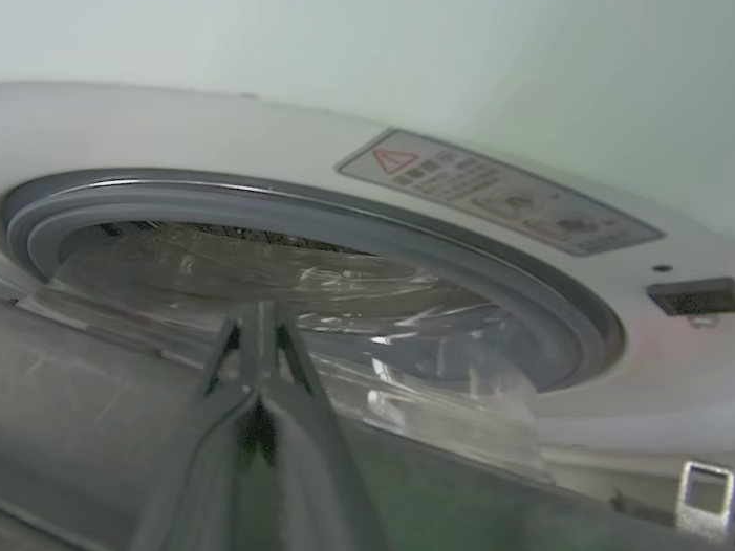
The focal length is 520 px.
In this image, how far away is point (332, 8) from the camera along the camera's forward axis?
8.7 cm

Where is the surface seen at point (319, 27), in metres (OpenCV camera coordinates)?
(-0.008, -0.042, 0.090)

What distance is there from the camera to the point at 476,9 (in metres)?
0.085

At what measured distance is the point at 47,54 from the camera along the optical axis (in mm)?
99

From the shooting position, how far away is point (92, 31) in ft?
0.305

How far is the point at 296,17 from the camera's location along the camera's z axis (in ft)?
0.291

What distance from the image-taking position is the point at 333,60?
9.6 centimetres

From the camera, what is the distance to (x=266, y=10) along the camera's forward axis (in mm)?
88

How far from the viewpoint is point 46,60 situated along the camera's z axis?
10.0 cm

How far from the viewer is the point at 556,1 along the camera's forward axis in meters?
0.083
